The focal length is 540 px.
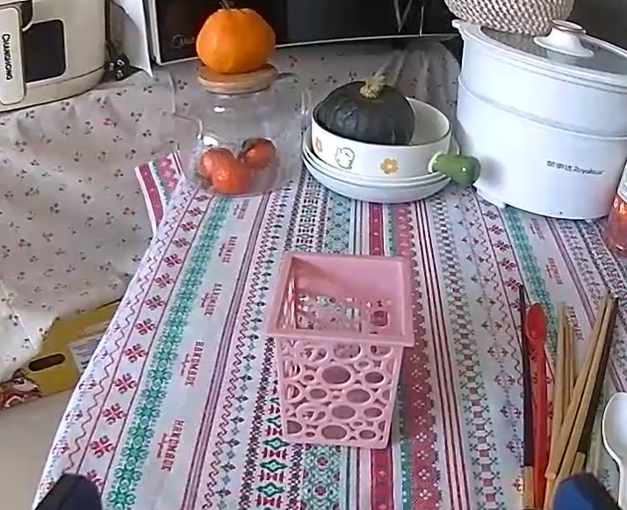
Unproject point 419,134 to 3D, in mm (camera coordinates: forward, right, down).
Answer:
(572, 113, -132)

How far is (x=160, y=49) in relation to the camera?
59.1 cm

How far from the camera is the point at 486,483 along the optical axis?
30.3 centimetres

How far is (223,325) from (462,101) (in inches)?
14.14

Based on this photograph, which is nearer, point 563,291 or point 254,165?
point 563,291

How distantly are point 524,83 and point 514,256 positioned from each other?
0.560 ft

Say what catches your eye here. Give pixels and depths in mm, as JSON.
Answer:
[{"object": "dark chopstick", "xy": [528, 406], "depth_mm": 349}, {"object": "squash", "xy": [363, 113], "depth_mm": 533}, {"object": "white cooker", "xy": [551, 125], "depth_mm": 483}, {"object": "pink perforated utensil basket", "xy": [341, 360], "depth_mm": 284}, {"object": "white plastic spoon", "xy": [620, 442], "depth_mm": 319}]

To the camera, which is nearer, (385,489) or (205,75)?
(385,489)

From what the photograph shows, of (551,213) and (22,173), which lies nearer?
(551,213)

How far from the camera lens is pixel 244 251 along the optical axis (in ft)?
1.633

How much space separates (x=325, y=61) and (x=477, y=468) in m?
0.597

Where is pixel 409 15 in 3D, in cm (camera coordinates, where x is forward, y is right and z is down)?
(71.2, 13.3, -34.5)

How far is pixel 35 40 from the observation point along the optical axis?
55.8cm

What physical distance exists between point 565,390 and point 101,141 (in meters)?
0.606

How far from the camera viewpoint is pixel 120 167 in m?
0.687

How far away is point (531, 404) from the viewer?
0.352 m

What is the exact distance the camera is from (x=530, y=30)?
0.535 meters

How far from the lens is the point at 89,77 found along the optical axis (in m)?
0.639
